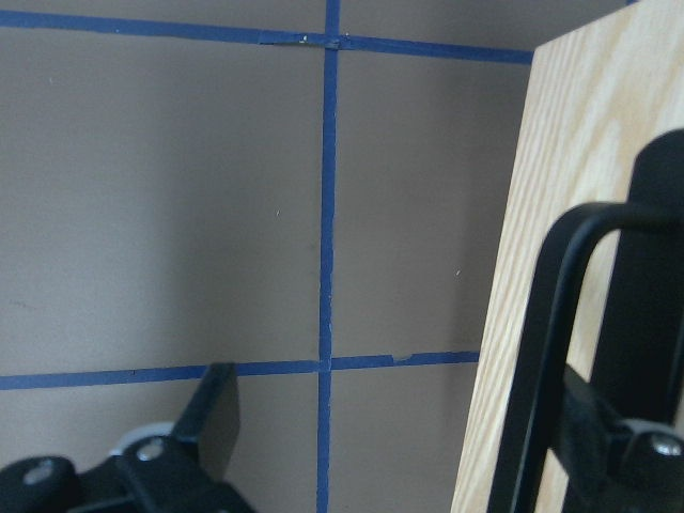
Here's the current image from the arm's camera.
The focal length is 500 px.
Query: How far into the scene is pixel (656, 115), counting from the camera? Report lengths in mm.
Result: 182 mm
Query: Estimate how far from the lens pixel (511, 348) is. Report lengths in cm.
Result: 25.7 cm
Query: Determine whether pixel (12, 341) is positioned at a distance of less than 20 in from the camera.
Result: yes
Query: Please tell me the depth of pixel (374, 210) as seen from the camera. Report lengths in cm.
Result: 37.4 cm
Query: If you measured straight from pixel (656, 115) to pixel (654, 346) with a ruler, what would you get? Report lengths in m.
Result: 0.092 m
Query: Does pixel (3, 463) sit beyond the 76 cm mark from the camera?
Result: no
